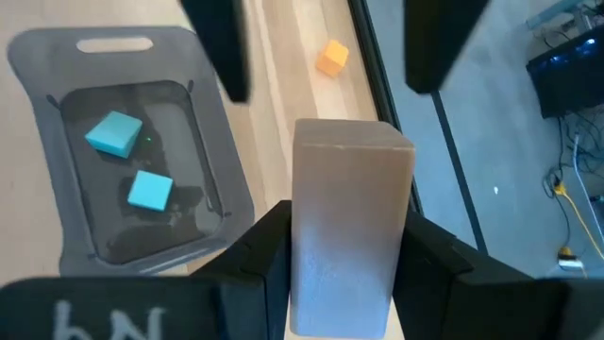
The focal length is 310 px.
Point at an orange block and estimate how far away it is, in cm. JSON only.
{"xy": [334, 55], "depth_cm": 41.0}
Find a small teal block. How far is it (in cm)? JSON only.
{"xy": [111, 136], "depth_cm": 27.2}
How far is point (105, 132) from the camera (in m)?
0.27
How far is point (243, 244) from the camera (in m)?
0.07
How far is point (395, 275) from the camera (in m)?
0.09
